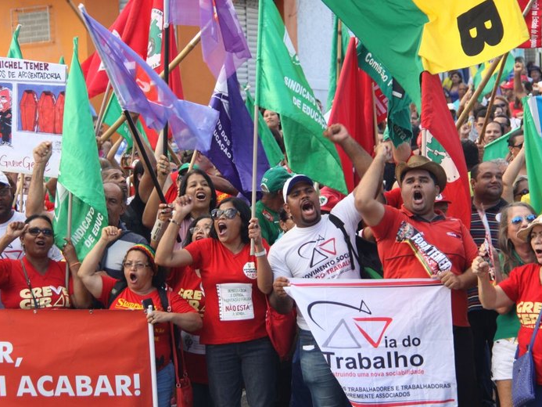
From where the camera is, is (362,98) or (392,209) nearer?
(392,209)

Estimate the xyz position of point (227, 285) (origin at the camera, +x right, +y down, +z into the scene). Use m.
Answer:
(-0.29, 0.54, 6.59)

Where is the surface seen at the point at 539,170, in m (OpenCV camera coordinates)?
(1.80, -0.22, 6.72)

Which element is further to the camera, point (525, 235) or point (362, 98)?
point (362, 98)

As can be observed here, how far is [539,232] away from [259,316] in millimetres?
1900

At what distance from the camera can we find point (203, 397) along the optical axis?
7.11 meters

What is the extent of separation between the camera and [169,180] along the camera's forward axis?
7.96 meters

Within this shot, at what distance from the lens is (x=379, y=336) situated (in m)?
6.25

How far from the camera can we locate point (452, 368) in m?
6.21

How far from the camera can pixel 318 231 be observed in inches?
254

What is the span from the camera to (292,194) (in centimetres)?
654

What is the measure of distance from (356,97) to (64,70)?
7.67 feet

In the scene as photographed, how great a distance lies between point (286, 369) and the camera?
737 centimetres

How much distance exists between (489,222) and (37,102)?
3.57 metres

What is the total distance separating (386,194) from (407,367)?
153cm

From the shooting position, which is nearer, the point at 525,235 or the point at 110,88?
the point at 525,235

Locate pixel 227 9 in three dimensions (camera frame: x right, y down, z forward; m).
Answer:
(-0.34, -1.49, 7.65)

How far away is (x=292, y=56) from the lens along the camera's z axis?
708cm

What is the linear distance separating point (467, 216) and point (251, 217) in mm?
1548

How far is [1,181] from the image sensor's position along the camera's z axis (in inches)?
289

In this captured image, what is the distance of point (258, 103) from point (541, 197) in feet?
6.61
